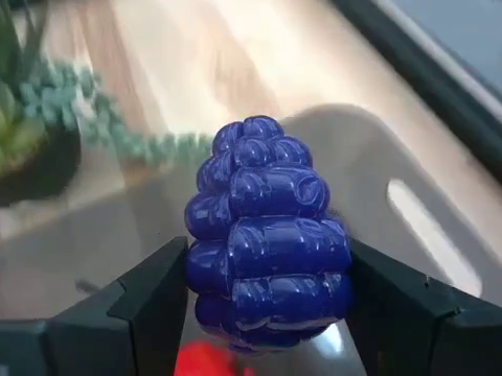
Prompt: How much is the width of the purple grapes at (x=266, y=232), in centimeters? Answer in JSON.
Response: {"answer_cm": 4.1}

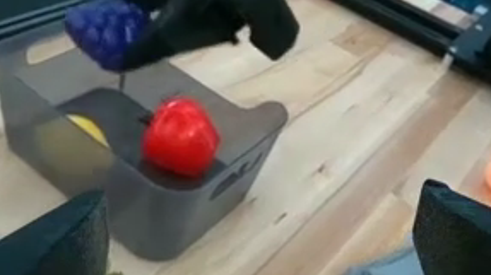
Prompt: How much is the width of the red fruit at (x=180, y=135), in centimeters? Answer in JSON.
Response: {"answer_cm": 5.7}

